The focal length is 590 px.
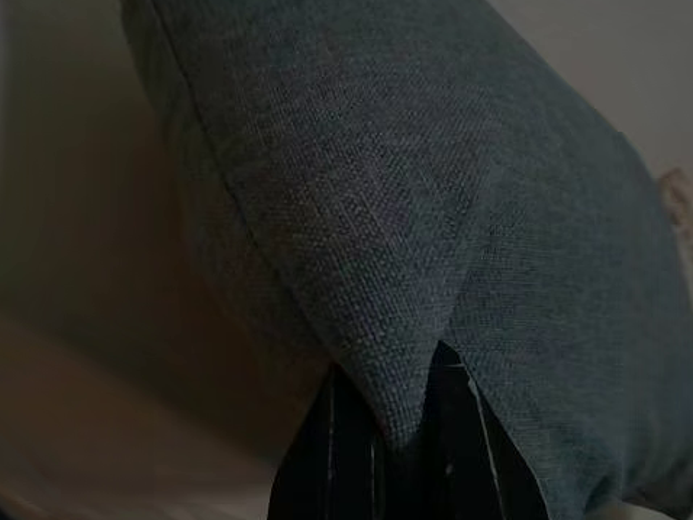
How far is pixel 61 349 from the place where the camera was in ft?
0.731

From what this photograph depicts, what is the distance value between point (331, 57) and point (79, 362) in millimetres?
159

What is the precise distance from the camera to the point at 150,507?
0.277 m

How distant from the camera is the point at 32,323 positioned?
22.0cm

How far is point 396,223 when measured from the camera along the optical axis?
0.103 m

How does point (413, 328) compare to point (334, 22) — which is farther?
point (334, 22)

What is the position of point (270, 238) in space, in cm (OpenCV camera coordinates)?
(-1.4, -0.4, 10.6)

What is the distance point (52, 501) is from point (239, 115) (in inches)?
10.71

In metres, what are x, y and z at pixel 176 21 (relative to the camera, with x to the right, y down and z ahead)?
(-0.042, -0.059, 0.148)

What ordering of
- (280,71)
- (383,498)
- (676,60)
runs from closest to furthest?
(383,498) → (280,71) → (676,60)

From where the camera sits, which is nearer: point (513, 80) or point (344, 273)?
point (344, 273)

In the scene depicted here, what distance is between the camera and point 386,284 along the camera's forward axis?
0.091 m

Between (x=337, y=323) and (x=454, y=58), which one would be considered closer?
(x=337, y=323)

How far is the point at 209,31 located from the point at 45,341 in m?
0.143

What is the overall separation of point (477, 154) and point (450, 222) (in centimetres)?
2.6

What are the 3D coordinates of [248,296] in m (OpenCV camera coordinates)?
(-0.018, 0.007, 0.111)

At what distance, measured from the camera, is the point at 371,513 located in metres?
0.067

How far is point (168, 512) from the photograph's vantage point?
10.84 inches

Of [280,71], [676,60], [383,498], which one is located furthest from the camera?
[676,60]

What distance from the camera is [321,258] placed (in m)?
0.096

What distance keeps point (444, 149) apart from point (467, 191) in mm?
10

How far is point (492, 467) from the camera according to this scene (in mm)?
72
